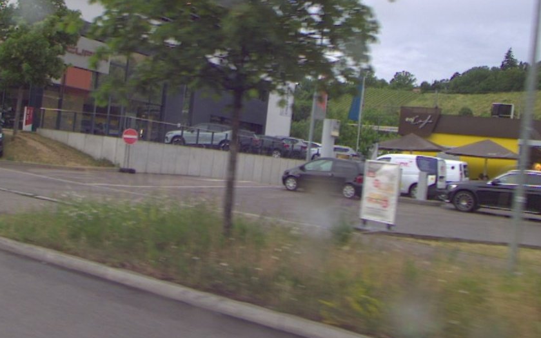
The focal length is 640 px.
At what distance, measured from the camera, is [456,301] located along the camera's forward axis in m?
6.78

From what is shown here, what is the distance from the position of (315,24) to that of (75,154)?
1853 centimetres

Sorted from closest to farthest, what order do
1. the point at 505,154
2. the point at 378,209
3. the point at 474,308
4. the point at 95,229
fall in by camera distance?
the point at 474,308 → the point at 95,229 → the point at 378,209 → the point at 505,154

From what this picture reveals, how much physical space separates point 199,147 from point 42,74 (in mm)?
7683

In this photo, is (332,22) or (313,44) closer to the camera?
(332,22)

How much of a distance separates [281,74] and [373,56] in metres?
1.98

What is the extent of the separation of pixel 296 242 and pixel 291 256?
2.31 feet

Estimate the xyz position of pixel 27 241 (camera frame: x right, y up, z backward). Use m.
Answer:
(-3.31, -0.94, -8.37)

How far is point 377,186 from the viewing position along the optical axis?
14.2 metres

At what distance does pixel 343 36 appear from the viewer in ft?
25.7

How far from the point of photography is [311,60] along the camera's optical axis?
8.08 meters

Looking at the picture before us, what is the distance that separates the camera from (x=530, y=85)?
26.2 ft

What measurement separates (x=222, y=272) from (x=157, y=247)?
125cm

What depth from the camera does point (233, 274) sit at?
24.3 ft

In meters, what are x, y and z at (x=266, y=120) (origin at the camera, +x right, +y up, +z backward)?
(-0.51, 4.37, -59.25)

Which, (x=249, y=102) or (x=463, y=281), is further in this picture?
(x=249, y=102)

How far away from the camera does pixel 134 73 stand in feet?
29.8

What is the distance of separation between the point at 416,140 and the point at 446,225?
15.2 m

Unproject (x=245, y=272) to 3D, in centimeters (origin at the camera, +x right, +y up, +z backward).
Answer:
(-31, -115, -740)

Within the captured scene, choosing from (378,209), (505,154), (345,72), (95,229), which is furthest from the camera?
(505,154)

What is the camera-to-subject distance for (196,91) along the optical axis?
9.38 metres

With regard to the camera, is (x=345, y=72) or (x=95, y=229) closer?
(x=95, y=229)

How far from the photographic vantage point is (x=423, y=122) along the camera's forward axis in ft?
115
